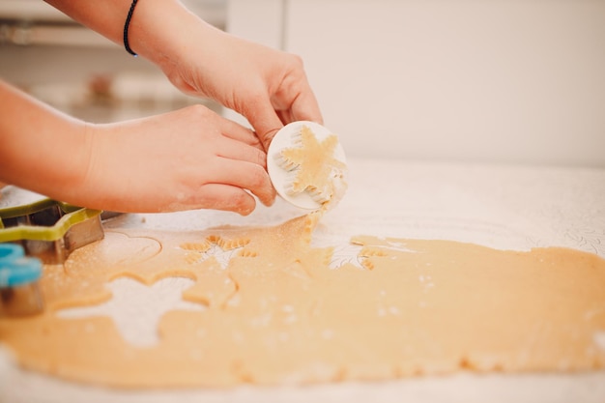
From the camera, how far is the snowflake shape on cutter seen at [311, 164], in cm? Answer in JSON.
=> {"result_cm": 39.2}
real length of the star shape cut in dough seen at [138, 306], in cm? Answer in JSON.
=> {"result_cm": 8.4}
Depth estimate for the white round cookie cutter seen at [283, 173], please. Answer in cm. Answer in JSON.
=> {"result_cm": 39.7}
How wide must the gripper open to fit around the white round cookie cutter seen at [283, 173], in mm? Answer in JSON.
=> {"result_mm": 68}
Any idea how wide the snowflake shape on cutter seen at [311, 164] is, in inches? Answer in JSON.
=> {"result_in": 2.3}
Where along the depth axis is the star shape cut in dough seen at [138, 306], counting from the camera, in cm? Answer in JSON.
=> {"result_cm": 29.9}
